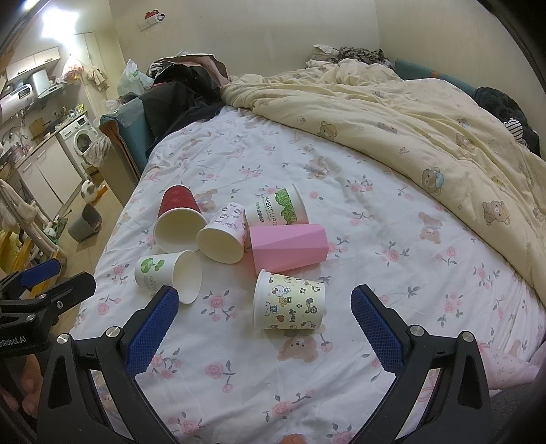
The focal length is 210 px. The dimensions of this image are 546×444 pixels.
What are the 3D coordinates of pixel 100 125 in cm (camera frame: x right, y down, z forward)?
(-46.9, -28.9, 40.8)

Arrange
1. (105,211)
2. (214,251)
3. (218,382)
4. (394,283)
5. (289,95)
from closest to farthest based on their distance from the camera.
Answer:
(218,382) < (394,283) < (214,251) < (289,95) < (105,211)

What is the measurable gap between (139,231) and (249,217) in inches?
9.31

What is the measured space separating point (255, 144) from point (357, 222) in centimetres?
35.8

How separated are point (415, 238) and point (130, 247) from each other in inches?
19.57

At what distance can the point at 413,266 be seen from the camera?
0.245 metres

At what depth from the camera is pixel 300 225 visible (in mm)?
273

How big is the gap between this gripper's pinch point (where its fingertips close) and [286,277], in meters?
0.097

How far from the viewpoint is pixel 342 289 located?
0.830 ft

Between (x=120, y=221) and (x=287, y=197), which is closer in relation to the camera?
(x=287, y=197)

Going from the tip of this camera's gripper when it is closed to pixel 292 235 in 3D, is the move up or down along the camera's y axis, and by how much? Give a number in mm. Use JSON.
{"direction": "up", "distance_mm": 26}

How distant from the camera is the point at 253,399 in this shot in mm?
168

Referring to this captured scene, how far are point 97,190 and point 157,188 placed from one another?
165.2 cm

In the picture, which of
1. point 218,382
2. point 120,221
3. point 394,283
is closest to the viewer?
point 218,382

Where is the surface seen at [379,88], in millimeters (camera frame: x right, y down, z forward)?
(484, -582, 645)

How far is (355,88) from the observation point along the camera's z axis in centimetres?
66.1

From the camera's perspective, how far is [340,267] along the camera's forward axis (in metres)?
0.277

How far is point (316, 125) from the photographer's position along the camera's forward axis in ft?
1.637

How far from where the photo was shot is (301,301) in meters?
0.198

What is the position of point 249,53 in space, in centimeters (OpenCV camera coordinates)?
(-11.0, -127.1, 115.1)

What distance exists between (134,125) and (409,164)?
2.416ft

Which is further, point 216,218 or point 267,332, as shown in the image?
point 216,218

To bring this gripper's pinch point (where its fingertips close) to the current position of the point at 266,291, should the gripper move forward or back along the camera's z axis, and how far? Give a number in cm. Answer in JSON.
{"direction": "forward", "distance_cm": 7.4}

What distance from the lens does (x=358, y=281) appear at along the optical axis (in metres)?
0.255

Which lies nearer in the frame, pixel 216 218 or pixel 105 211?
pixel 216 218

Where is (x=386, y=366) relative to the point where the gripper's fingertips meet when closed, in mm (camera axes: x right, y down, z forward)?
(50, 22, -67)

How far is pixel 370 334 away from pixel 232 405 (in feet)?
0.606
